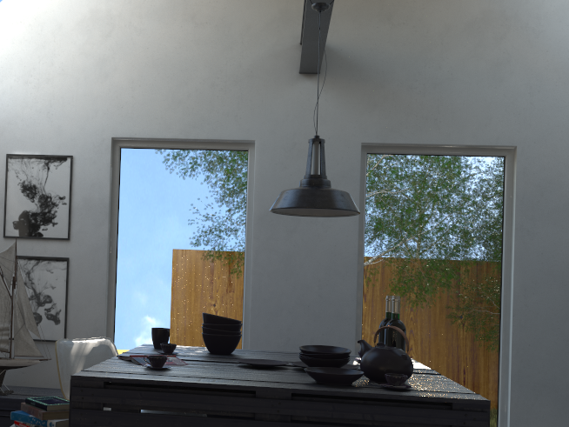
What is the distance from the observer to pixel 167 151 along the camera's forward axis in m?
5.23

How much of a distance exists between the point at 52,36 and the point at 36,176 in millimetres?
985

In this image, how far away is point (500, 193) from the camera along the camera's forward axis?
17.1ft

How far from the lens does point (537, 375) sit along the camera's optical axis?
5.03 metres

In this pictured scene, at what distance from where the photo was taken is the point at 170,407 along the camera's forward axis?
107 inches

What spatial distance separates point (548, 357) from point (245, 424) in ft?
9.72

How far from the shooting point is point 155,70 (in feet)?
17.0

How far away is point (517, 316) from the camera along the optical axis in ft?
16.6

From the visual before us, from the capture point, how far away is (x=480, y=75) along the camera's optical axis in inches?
205

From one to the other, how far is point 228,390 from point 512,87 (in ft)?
10.8

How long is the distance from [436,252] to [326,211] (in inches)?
59.8

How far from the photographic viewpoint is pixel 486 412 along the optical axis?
2.72 m

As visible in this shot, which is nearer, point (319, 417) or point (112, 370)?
point (319, 417)

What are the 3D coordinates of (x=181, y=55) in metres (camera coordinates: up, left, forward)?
(1.07, 0.69, 5.21)

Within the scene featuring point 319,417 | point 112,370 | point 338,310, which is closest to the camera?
point 319,417

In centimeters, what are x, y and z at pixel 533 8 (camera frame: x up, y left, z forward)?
(131, -159, 525)

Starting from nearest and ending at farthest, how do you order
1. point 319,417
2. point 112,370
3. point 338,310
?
point 319,417 < point 112,370 < point 338,310

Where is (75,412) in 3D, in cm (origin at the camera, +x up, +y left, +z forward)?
(-73, 77, 269)

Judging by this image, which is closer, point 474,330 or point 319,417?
point 319,417

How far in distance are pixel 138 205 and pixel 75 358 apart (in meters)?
1.46

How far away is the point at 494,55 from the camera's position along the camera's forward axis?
205 inches

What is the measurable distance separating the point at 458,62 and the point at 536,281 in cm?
150
